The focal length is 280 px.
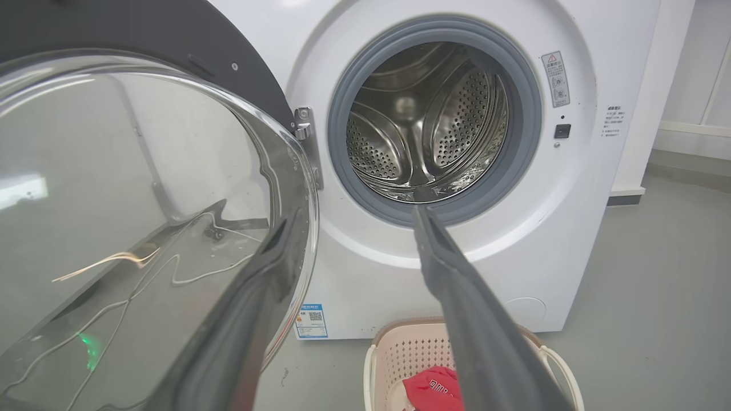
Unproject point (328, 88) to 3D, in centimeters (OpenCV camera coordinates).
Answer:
(-5.5, -17.3, 43.9)

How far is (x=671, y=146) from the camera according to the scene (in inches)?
56.18

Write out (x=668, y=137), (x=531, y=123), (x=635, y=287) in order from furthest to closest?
(x=668, y=137) > (x=635, y=287) > (x=531, y=123)

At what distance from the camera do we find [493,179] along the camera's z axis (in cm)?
50.7

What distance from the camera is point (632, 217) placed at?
104.4 cm

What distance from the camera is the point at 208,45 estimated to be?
0.270 metres

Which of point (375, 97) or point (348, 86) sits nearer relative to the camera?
point (348, 86)

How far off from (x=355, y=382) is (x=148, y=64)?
64.5 centimetres

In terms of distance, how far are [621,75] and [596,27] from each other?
3.23 inches

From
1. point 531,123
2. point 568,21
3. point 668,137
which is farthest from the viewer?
point 668,137

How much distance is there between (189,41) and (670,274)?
4.033 feet

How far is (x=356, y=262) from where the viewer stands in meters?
0.555

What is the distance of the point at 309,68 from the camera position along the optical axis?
427 mm

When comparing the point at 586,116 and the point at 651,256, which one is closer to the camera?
the point at 586,116

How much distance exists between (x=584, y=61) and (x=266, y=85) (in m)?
0.445

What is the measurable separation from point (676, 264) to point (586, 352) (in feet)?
1.706

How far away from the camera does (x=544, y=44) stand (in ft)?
1.291

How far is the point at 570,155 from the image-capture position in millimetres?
461

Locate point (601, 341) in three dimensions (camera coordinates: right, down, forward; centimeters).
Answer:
(55.0, 33.0, 62.6)

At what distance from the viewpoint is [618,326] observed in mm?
654

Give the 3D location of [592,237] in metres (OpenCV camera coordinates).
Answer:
(0.426, 0.072, 0.511)

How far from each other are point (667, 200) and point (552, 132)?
3.944 ft

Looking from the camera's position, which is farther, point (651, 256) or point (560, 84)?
point (651, 256)
